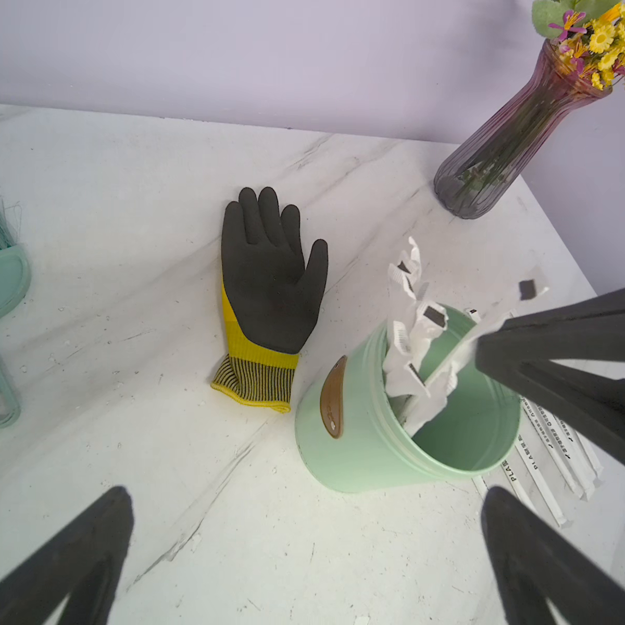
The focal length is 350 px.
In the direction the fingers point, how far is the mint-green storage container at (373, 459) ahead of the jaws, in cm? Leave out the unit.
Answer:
10
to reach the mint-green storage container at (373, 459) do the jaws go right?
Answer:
yes
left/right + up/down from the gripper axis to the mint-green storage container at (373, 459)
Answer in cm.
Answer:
right by 4, then down by 9
